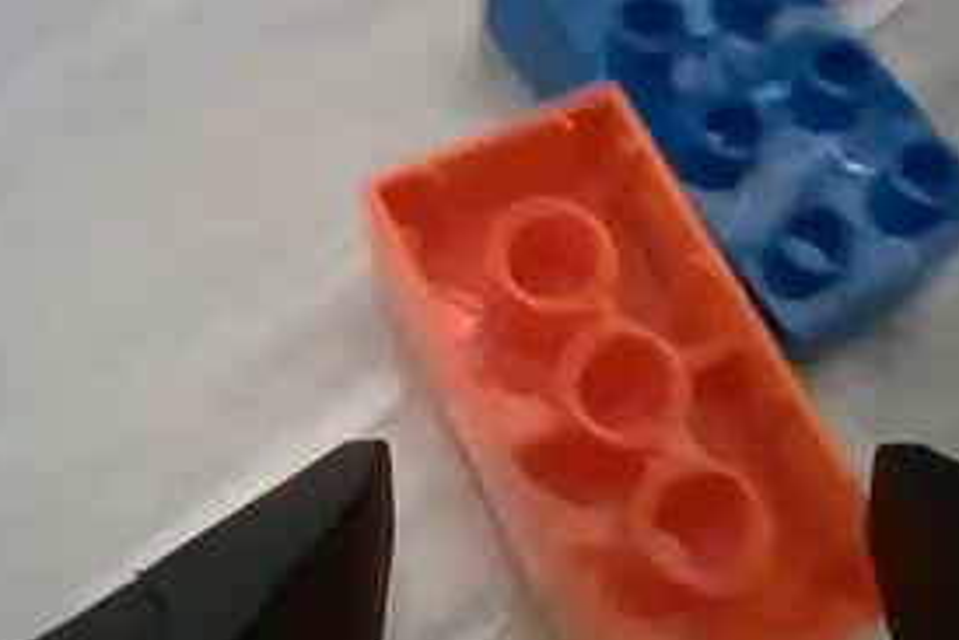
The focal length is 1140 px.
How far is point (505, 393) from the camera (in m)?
0.118
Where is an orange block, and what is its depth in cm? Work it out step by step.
Pixel: (673, 494)
Endpoints: (483, 487), (762, 328)
Size in pixels = sqrt((762 - 483)**2 + (487 - 328)**2) = 321 px
True size ~ 3.3 cm
Distance = focal length * true size / size in pixels = 1140 * 3.3 / 321 = 11.7 cm
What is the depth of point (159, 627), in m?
0.069
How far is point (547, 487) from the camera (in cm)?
11.4
